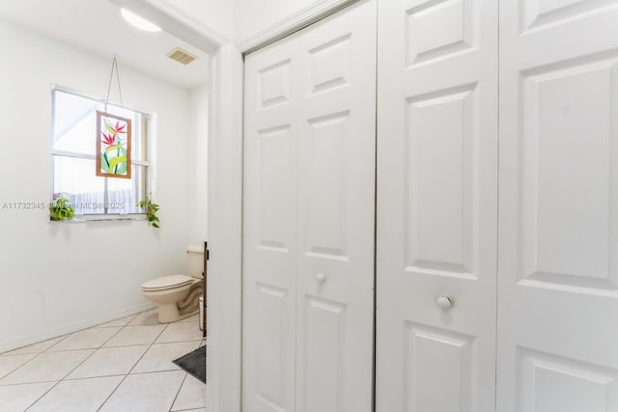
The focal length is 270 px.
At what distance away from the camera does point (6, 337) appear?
6.82ft

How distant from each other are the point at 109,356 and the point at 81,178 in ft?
5.33

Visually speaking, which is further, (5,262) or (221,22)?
(5,262)

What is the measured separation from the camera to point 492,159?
30.8 inches

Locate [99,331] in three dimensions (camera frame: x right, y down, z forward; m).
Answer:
(-1.93, 1.16, 2.46)

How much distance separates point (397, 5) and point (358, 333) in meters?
1.20

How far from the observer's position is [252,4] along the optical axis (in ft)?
4.33

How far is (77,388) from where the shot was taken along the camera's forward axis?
1.67 m

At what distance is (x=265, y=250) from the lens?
51.0 inches

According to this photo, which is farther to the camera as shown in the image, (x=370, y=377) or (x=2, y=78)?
(x=2, y=78)

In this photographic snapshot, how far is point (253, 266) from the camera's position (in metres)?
1.34

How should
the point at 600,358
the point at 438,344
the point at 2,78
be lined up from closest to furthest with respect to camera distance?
1. the point at 600,358
2. the point at 438,344
3. the point at 2,78

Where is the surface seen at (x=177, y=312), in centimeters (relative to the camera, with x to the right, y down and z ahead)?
(-134, 108, 270)

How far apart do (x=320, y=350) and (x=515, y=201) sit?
2.93 feet

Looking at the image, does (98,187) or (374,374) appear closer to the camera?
(374,374)

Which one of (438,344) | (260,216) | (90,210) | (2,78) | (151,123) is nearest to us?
(438,344)

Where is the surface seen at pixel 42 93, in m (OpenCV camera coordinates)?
(-2.27, -0.96, 2.26)

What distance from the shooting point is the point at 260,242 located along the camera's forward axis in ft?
4.33

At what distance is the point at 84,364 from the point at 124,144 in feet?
6.65

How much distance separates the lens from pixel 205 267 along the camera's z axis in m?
2.15

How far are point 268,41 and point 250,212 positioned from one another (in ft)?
2.73

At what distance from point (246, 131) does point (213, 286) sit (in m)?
0.81

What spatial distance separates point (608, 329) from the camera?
0.64 m
